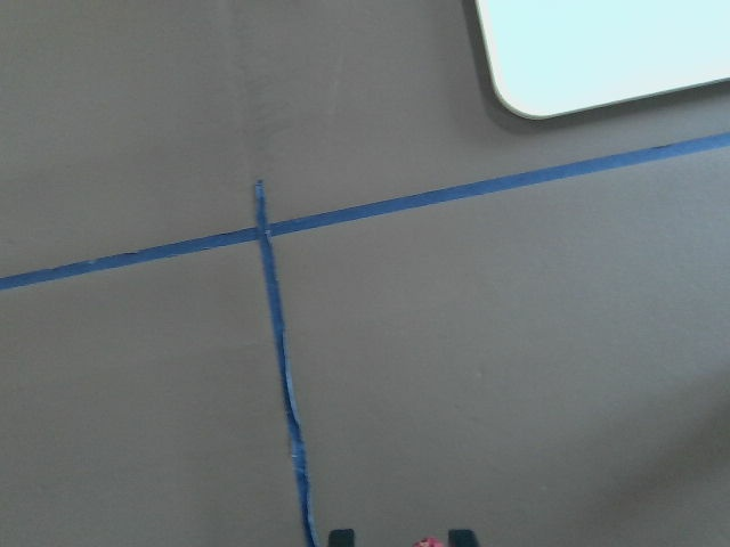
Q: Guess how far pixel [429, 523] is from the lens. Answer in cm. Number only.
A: 35.8
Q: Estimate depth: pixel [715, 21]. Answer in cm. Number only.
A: 36.2
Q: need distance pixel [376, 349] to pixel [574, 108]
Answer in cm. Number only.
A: 21.3
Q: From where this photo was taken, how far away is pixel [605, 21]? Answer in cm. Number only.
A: 36.8
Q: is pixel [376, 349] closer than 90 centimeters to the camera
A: Yes.
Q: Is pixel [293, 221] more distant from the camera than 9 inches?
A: Yes.
